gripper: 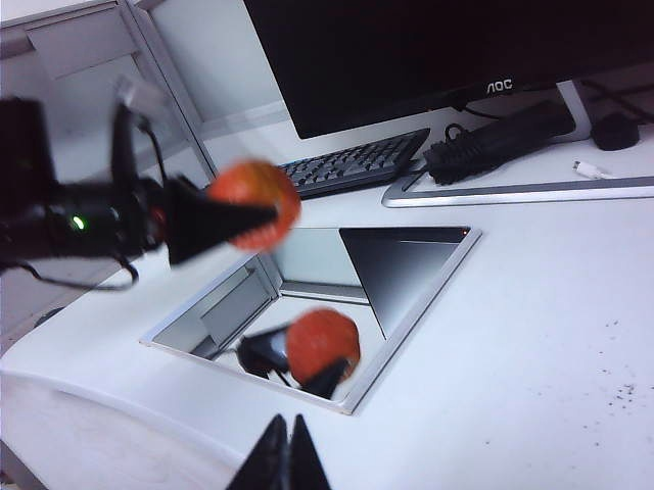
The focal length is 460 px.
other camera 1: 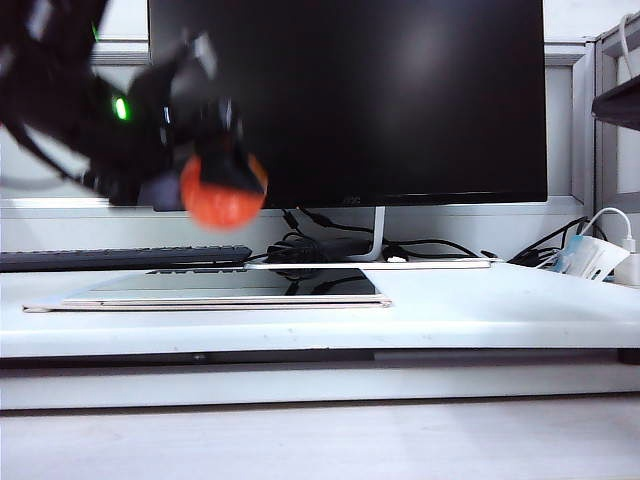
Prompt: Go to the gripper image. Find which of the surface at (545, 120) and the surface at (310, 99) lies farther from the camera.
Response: The surface at (310, 99).

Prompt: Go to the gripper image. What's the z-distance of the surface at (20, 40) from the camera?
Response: Approximately 772 mm.

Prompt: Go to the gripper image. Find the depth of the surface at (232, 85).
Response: Approximately 880 mm.

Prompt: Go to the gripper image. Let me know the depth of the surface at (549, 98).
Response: Approximately 493 mm.

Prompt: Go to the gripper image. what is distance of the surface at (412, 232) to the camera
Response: Approximately 427 mm.

